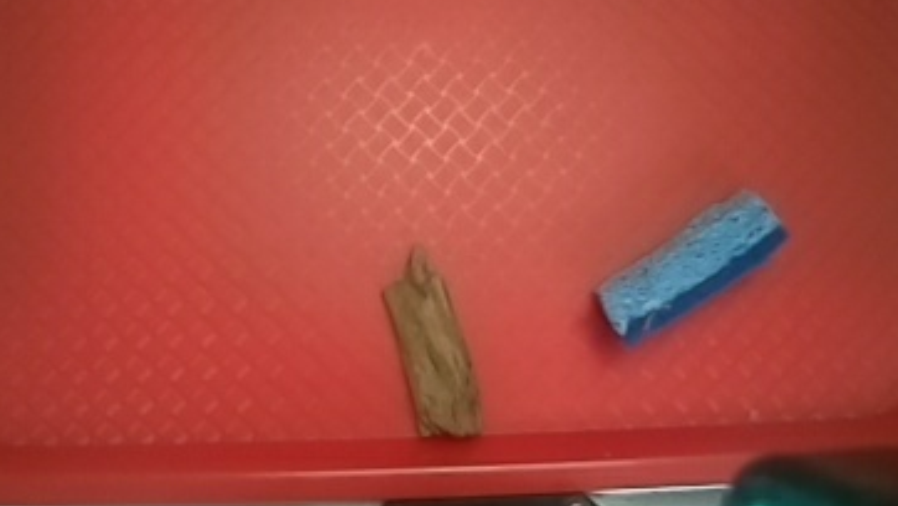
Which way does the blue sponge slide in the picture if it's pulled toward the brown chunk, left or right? left
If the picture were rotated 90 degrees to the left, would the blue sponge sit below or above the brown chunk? above
